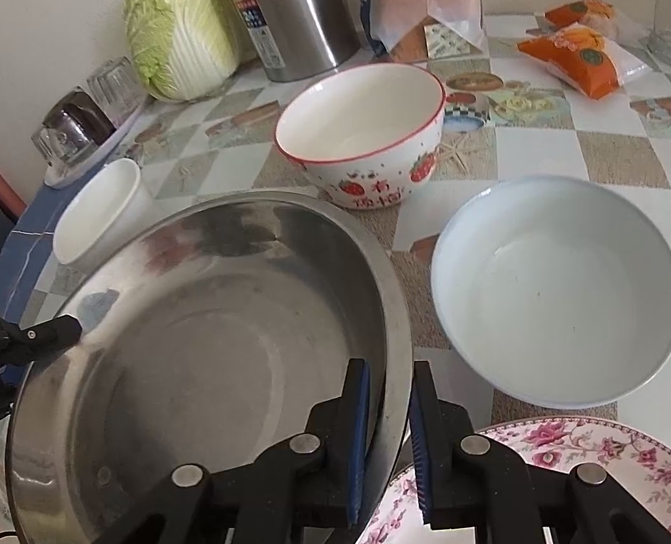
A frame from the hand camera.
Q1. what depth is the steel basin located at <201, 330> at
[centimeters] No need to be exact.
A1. Depth: 20 centimeters.

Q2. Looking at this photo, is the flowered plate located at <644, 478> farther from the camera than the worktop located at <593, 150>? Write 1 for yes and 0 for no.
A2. 0

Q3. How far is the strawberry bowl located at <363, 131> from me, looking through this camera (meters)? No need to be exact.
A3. The camera is 0.31 meters from the strawberry bowl located at <363, 131>.

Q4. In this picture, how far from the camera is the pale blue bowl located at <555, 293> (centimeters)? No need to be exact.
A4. 17 centimeters, roughly.

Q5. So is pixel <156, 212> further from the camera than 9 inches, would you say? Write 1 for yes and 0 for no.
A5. 1

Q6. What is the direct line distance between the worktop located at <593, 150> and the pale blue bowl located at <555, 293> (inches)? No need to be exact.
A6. Estimated: 5 inches.

